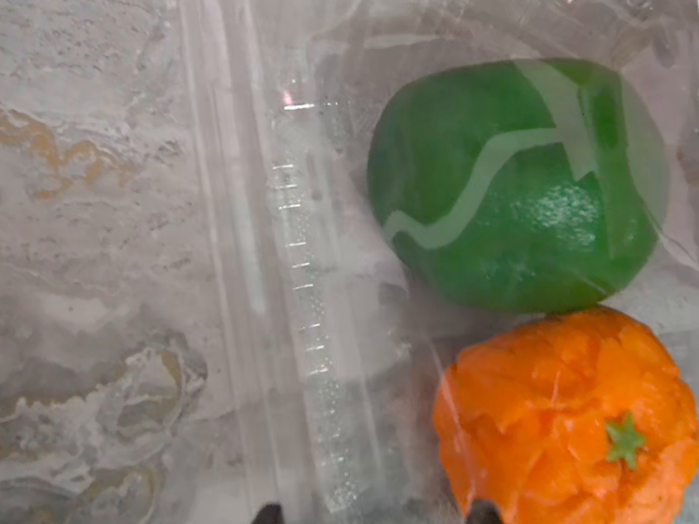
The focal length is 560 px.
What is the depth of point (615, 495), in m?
0.117
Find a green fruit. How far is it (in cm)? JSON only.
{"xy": [513, 154], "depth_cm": 12.4}
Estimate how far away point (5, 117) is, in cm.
15.7
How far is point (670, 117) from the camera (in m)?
0.213
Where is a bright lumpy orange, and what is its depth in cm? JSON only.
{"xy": [542, 392], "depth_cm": 12.0}
